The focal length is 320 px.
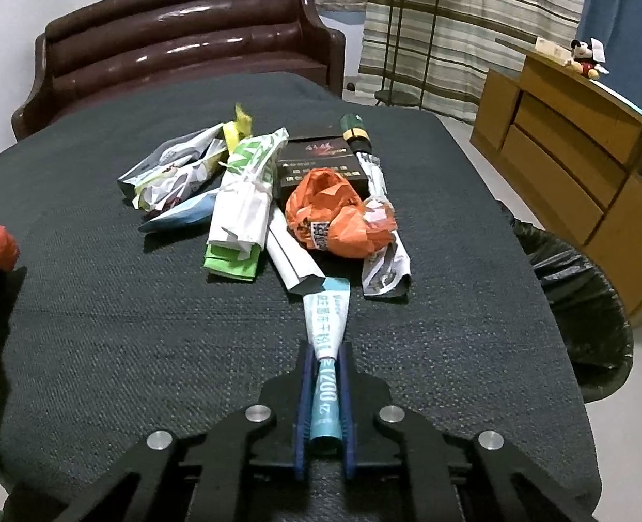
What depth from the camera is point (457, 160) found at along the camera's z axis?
9.90 inches

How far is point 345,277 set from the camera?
0.157 metres

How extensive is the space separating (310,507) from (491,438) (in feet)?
0.214

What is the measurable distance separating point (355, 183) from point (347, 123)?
0.093 metres

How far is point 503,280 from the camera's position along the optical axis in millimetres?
158

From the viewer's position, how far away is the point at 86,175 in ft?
0.778

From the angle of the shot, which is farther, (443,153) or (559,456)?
(443,153)

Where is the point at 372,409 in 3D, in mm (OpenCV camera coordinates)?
(14, 42, 82)

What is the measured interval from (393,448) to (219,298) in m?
0.108

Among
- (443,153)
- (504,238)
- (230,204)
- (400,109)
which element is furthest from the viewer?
(400,109)

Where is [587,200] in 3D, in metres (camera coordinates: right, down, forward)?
(0.948, -0.230, 0.827)

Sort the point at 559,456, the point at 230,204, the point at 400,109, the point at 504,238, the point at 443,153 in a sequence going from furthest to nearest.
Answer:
the point at 400,109
the point at 443,153
the point at 504,238
the point at 230,204
the point at 559,456

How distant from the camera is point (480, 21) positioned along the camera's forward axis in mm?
1289

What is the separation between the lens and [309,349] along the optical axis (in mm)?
113

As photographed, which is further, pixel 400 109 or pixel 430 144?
pixel 400 109

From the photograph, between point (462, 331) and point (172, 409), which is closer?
point (172, 409)

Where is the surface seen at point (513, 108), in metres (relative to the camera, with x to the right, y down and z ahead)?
(0.874, -0.715, 1.148)

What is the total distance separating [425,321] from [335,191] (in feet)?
0.243

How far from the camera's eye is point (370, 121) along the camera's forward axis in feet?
0.986

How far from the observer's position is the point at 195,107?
34.5 centimetres

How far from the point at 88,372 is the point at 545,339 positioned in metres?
0.226

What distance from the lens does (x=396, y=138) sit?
273mm

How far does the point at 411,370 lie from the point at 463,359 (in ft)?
0.084
